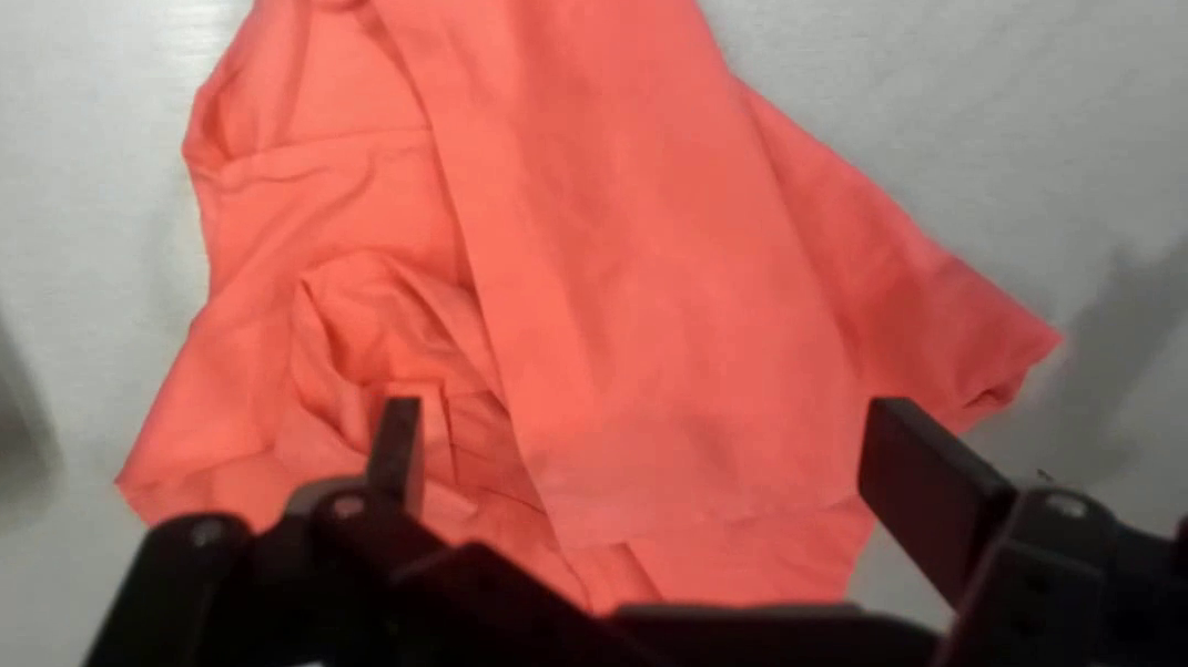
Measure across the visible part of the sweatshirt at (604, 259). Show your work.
Physical size ≈ 38.5 cm
Edge pixels: (192, 181), (1055, 346)
Size in the image = √((1055 - 192)² + (346 - 181)²) = 879 px
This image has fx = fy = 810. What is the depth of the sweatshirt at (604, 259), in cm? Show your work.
Distance = focal length × physical size / size in the image = 810 × 38.5 / 879 = 35.5 cm
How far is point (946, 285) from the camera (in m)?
0.365
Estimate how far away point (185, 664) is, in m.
0.086
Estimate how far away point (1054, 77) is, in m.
0.350
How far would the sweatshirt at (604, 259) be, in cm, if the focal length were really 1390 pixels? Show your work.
Distance = focal length × physical size / size in the image = 1390 × 38.5 / 879 = 60.9 cm
